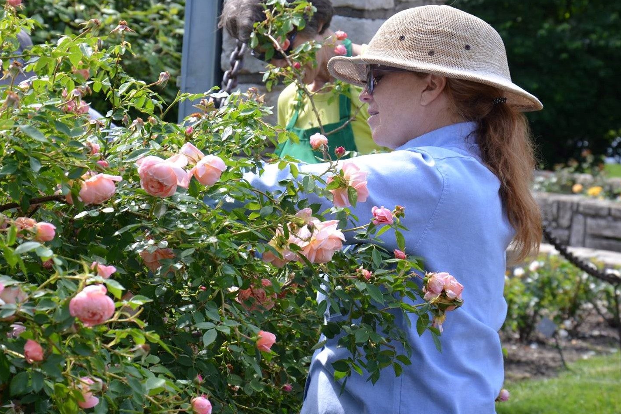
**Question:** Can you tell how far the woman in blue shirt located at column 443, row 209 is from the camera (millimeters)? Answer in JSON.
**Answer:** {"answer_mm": 1931}

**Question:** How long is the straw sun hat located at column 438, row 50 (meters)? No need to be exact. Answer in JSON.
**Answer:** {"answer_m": 0.34}

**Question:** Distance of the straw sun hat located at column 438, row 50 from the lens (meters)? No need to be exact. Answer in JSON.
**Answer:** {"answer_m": 2.03}

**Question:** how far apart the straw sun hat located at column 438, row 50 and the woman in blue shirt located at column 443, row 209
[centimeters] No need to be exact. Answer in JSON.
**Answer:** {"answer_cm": 27}

